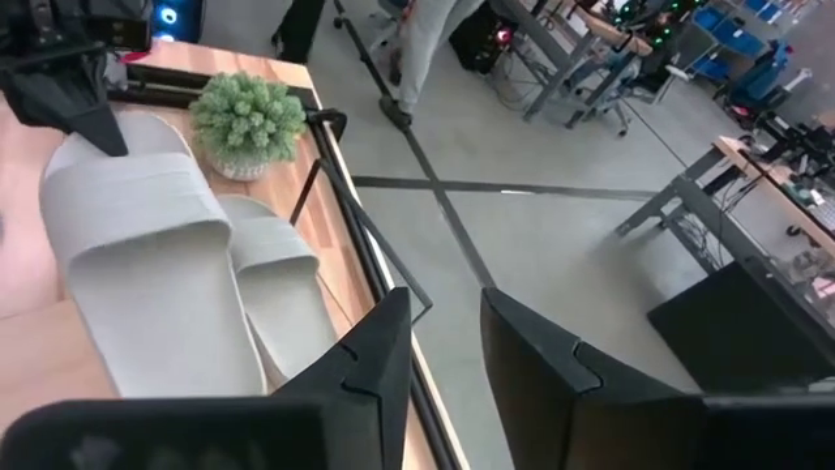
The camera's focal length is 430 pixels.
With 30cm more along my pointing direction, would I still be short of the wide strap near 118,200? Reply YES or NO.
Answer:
NO
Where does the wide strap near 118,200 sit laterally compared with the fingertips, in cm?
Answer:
left: 20
